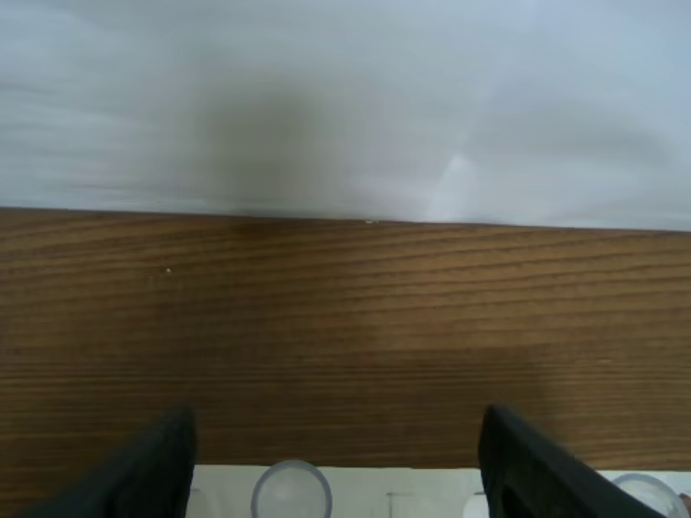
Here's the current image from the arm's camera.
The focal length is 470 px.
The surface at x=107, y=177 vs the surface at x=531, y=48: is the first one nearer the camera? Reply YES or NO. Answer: NO
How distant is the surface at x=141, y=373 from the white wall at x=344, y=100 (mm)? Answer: Around 164 mm, point to point.
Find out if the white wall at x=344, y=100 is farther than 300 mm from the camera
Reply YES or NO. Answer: NO
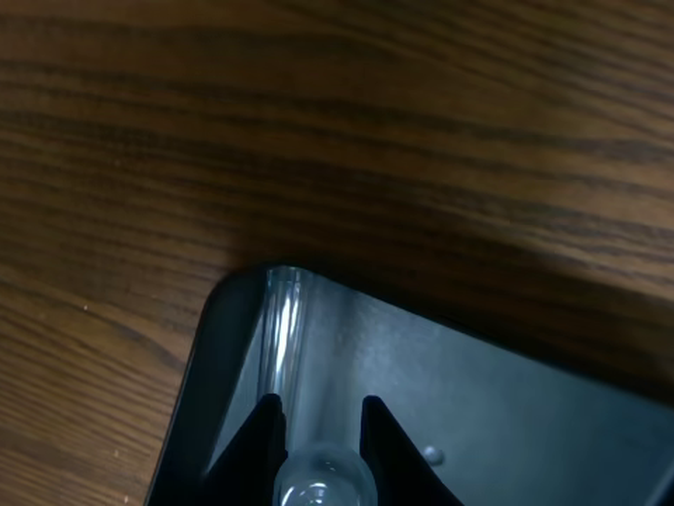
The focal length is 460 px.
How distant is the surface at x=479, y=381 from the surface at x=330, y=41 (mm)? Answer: Around 131 mm, point to point.
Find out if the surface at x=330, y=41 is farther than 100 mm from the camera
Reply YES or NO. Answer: YES
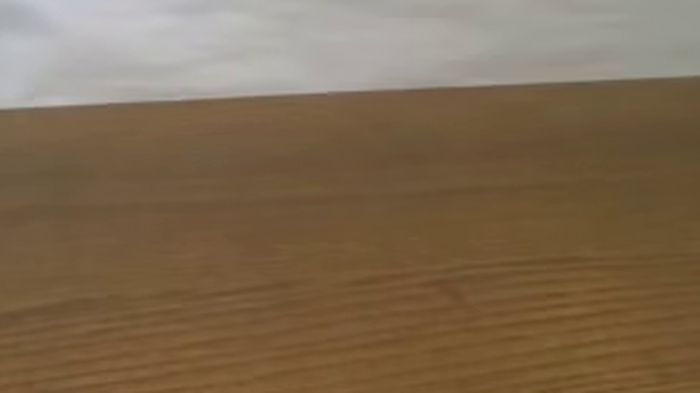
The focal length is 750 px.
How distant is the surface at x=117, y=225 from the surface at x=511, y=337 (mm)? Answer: Around 244 mm, point to point.
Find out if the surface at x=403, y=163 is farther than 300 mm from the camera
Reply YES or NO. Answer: YES
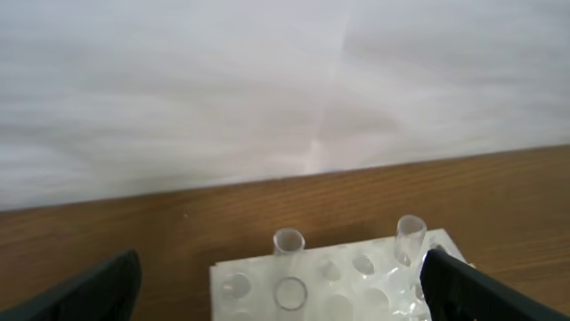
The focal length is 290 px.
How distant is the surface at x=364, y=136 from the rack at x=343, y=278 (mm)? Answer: Around 204 mm, point to point.
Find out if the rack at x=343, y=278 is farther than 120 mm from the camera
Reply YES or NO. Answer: YES
